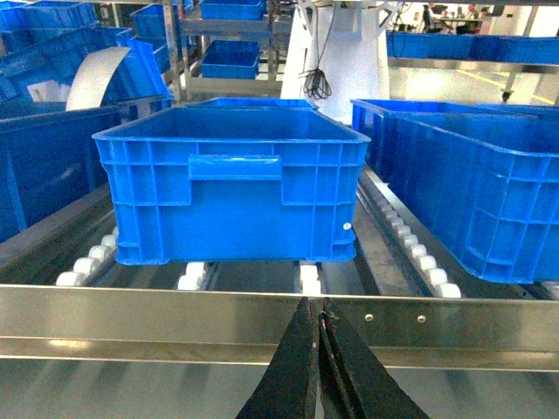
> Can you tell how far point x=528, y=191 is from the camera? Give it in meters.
Roughly 0.389m from the viewpoint.
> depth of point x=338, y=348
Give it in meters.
Approximately 0.079m.
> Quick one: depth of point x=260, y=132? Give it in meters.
Roughly 0.807m.
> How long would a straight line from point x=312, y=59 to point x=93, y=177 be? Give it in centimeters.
115.5cm or so.
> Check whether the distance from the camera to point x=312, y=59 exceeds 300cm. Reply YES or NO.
NO
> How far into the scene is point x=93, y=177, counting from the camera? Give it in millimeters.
About 697mm.
